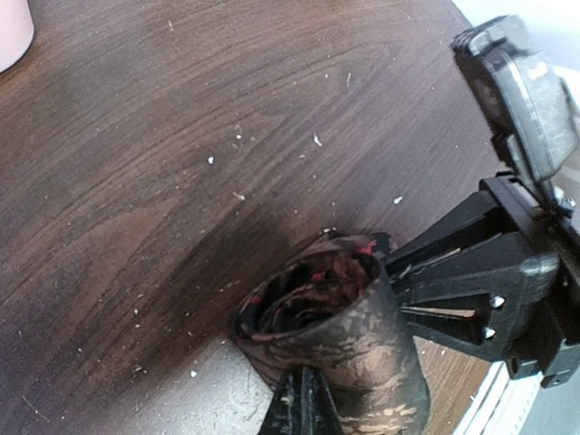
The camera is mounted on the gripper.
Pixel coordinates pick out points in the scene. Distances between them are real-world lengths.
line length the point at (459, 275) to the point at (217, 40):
190 millimetres
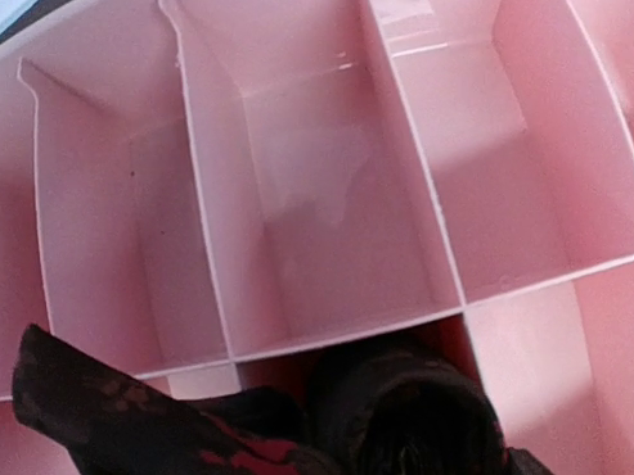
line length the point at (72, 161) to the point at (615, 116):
181 millimetres
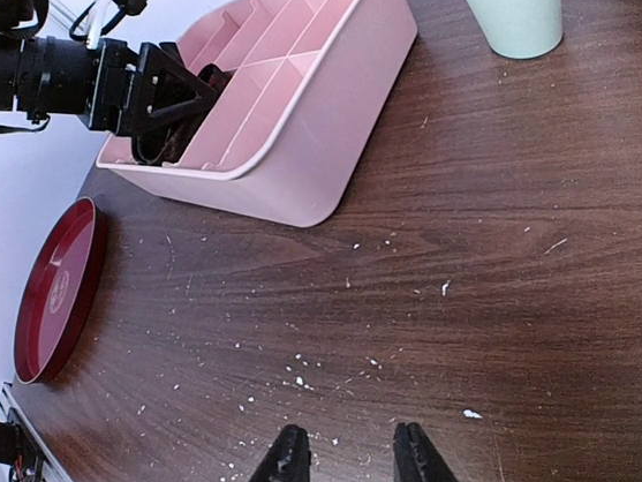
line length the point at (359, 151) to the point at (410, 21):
132 millimetres
